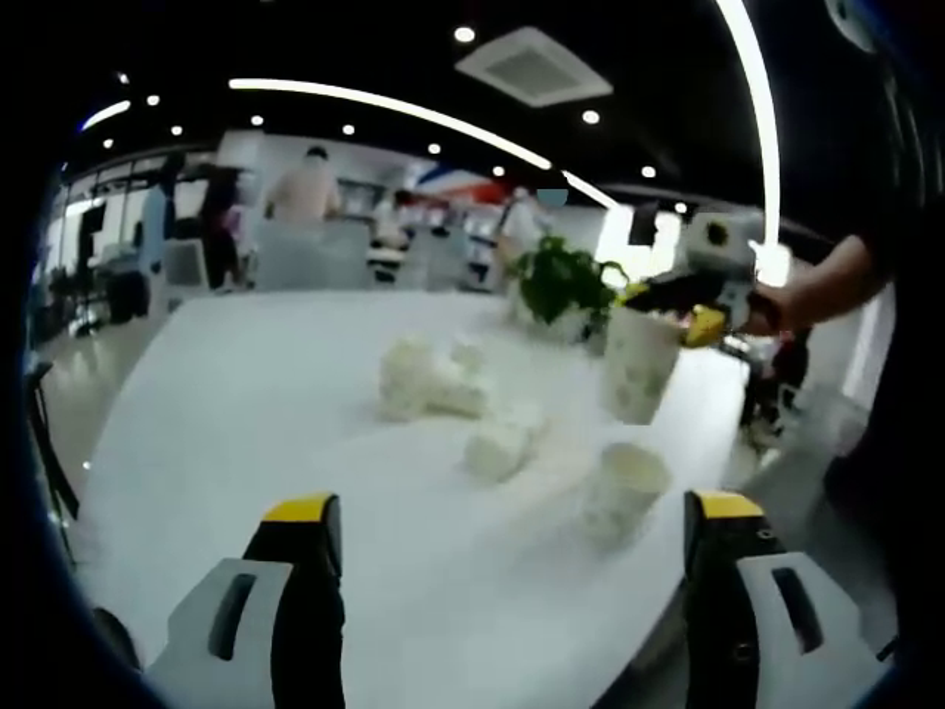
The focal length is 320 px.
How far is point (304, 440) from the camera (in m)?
0.296
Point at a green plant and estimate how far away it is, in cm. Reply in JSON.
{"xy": [558, 276], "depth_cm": 79.4}
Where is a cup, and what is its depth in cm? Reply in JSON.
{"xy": [641, 353], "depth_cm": 21.7}
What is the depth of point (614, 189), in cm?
463.4
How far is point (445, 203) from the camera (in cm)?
492.6
